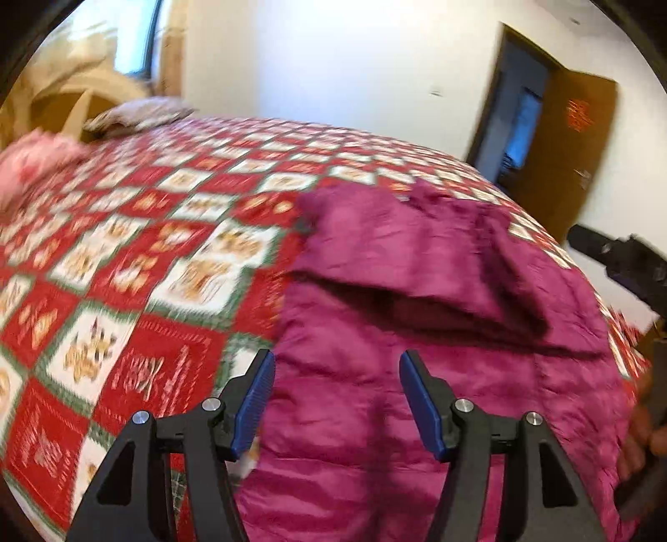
Does the camera see the point at (120, 234) at a greater distance than the point at (394, 289)? Answer yes or no.
Answer: yes
Does the camera see the point at (545, 227) at a greater distance than the point at (350, 266)? Answer yes or no.
Answer: yes
Does the camera see the point at (331, 345) at a greater distance than the point at (389, 502)? Answer yes or no.
Answer: yes
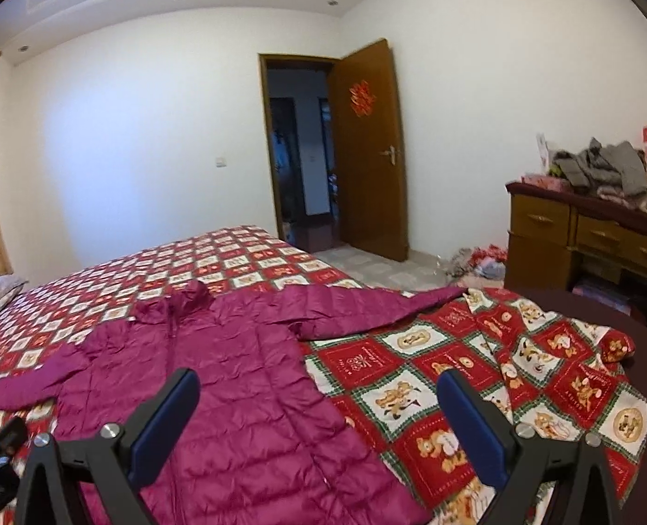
Does the camera see the point at (204, 158) at a greater distance than the point at (455, 184)? Answer yes or no.
Answer: yes
Does the camera see the point at (538, 375) at a greater distance than the point at (183, 394)? Answer yes or no.
Answer: yes
Does the camera see the point at (453, 74) at a greater distance than the point at (437, 240)? Answer yes or no.
Answer: no
